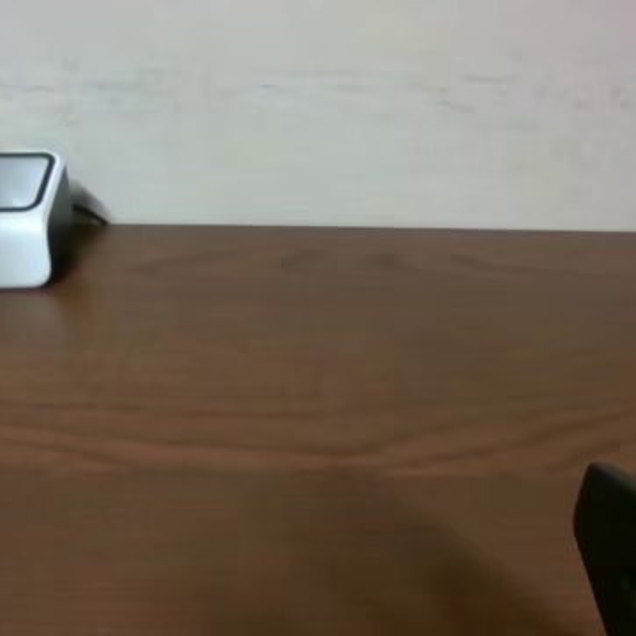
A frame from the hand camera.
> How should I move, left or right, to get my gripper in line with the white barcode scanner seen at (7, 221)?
Left
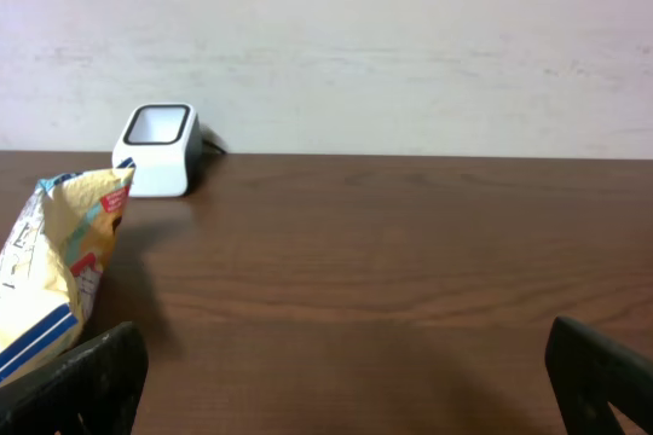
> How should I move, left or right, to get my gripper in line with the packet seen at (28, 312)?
Left
